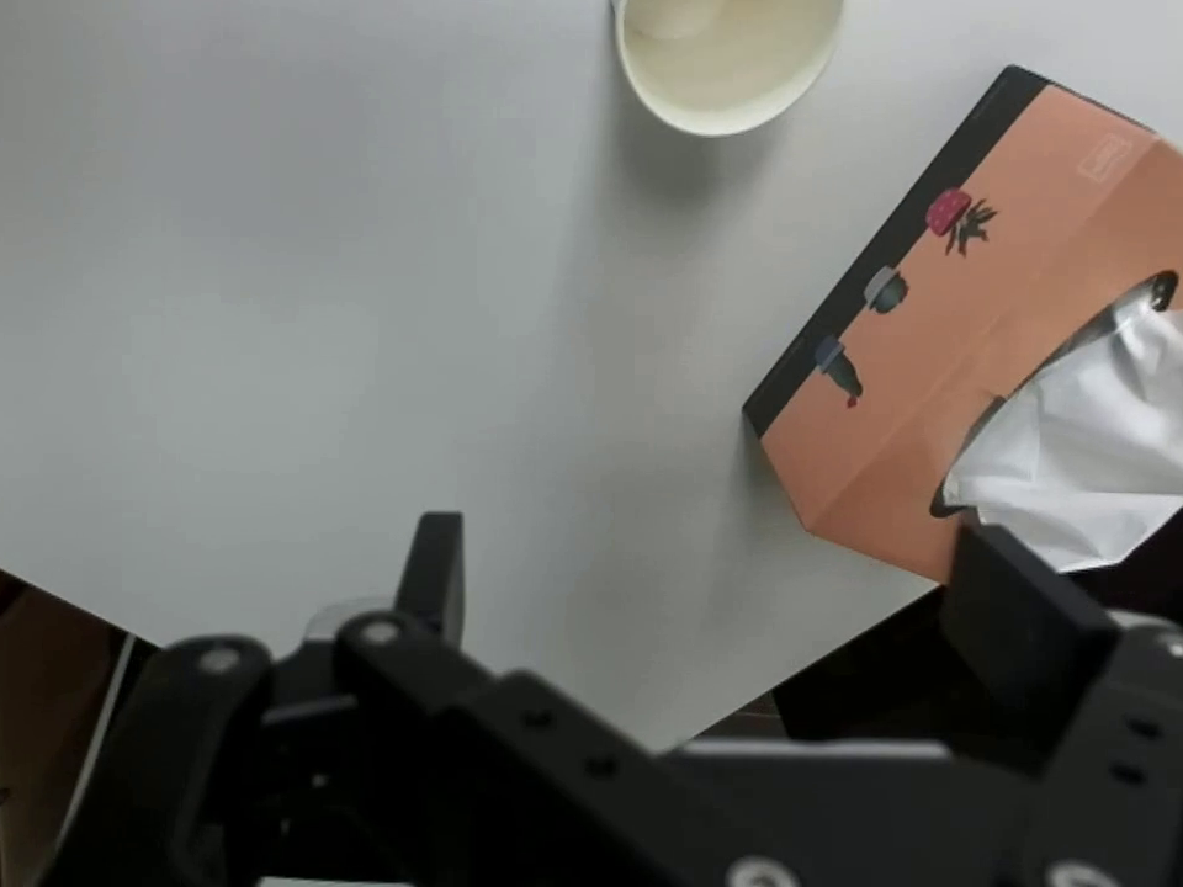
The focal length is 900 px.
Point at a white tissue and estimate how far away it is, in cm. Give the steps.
Pixel: (1135, 435)
Opposite edges: (1051, 362), (1171, 515)
Apparent size = √((1171 − 1051)² + (515 − 362)²) = 194 px
True size ≈ 9.1 cm
Depth = focal length × true size ÷ apparent size = 900 × 9.1 ÷ 194 = 42.2 cm
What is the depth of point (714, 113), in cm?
37.6
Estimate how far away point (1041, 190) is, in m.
0.42
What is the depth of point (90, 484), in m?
0.56
